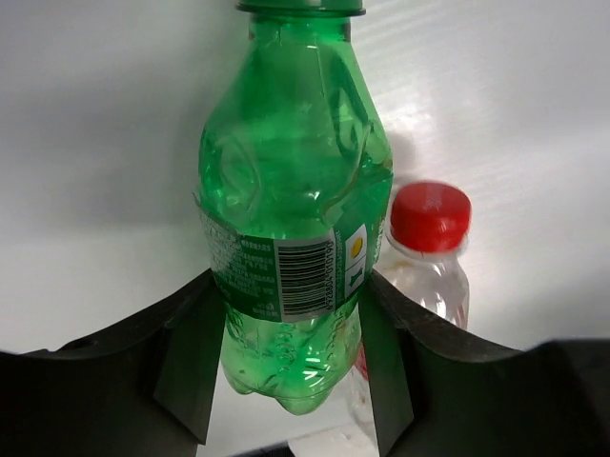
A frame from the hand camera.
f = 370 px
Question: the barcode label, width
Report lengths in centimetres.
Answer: 1.6 centimeters

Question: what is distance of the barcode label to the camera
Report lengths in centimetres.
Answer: 10.0 centimeters

